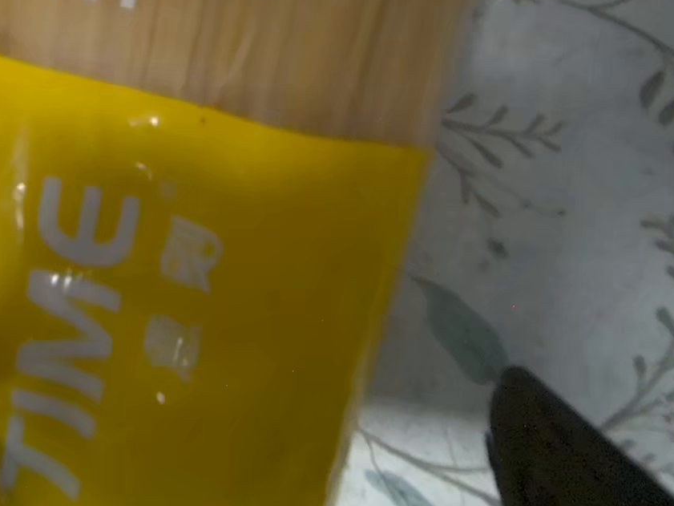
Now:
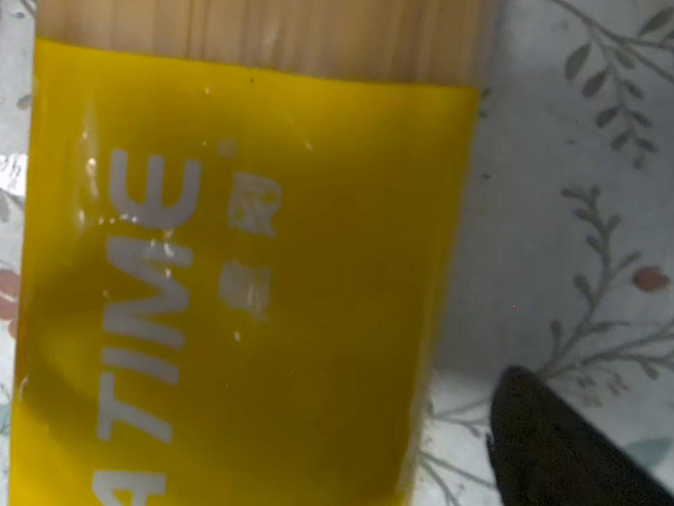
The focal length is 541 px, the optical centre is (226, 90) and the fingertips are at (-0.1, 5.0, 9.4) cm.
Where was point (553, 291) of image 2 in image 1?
[635, 326]
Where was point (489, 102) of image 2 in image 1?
[562, 135]
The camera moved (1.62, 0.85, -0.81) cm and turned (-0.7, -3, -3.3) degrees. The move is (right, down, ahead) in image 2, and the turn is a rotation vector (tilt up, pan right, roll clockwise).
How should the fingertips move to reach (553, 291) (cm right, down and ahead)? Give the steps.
Match in image 1: (635, 326)
Lens distortion: small
Corrected for the turn = (635, 326) rotated by (0.7, 3, 3.3) degrees = (664, 353)
Shift in x = 664 - 553 = 111 px
Pixels from centre = 664 - 226 = 438 px
Depth = (focal length · move right - pixels from centre · move ahead) / shift = (541 · 1.62 - 438 · (-0.81)) / 111 = (876.42 - (-354.78)) / 111 = 1231.2 / 111 = 11.1 cm
Right of the camera ≈ 6.8 cm
Down from the camera ≈ 3.9 cm
From the fingertips = (right, down, depth) - fingertips = (6.8, 3.9, 11.1) - (-0.1, 5.0, 9.4) = (6.9, -1.1, 1.7) cm
Between the fingers? no
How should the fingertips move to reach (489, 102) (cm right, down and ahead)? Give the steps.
Match in image 1: (562, 135)
Lens distortion: small
Corrected for the turn = (562, 135) rotated by (0.7, 3, 3.3) degrees = (599, 151)
Shift in x = 599 - 489 = 110 px
Pixels from centre = 599 - 226 = 373 px
Depth = (focal length · move right - pixels from centre · move ahead) / shift = (541 · 1.62 - 373 · (-0.81)) / 110 = (876.42 - (-302.13)) / 110 = 1178.55 / 110 = 10.7 cm
Right of the camera = (x - centre x) · depth / focal length = (489 - 226) · 10.7 / 541 = 5.2 cm
Down from the camera = (y - centre y) · depth / focal length = (102 - 90) · 10.7 / 541 = 0.2 cm
From the fingertips = (right, down, depth) - fingertips = (5.2, 0.2, 10.7) - (-0.1, 5.0, 9.4) = (5.3, -4.8, 1.3) cm
Between the fingers? no
